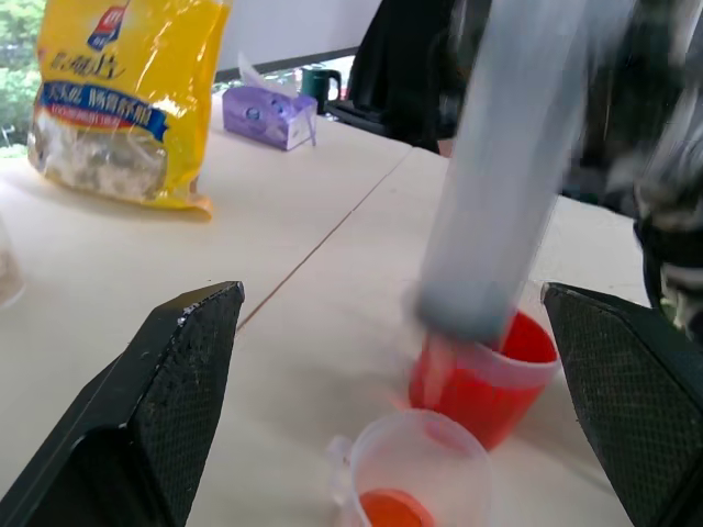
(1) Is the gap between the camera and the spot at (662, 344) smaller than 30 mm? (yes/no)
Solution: No
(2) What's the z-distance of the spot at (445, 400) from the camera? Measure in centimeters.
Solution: 25.7 cm
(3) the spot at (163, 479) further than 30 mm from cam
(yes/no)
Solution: Yes
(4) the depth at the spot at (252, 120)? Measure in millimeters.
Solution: 613 mm
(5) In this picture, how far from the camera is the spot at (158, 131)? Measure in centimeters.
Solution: 37.8 cm
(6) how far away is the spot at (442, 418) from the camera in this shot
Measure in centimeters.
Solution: 26.3 cm
